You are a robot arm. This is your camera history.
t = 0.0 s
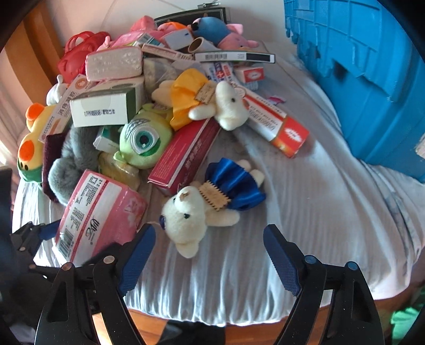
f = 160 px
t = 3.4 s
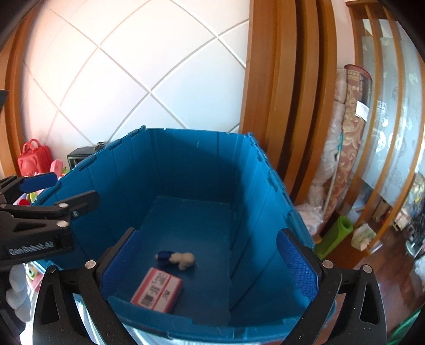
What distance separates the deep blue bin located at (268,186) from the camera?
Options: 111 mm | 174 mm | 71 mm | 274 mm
274 mm
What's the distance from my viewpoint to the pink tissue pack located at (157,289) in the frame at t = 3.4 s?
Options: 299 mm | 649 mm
299 mm
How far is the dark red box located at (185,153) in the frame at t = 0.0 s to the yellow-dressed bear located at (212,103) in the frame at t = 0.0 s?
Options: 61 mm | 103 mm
61 mm
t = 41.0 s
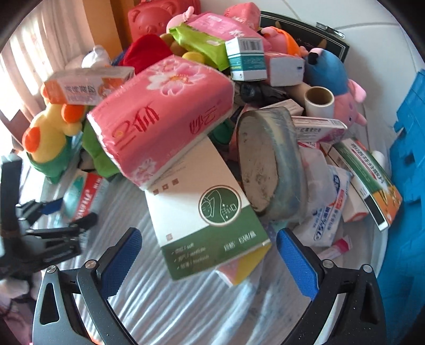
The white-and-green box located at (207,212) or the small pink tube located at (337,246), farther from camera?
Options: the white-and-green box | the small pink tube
the small pink tube
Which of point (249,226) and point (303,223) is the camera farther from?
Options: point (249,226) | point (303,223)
point (303,223)
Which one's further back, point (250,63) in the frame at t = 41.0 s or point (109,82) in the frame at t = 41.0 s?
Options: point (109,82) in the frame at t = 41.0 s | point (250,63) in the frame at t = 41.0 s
point (250,63) in the frame at t = 41.0 s
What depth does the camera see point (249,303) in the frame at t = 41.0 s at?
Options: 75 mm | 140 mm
140 mm
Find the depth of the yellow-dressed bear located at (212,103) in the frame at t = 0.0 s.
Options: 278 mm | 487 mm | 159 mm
159 mm
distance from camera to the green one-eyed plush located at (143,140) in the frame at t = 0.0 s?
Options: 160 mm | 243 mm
160 mm
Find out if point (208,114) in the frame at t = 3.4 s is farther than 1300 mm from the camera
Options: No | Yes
No
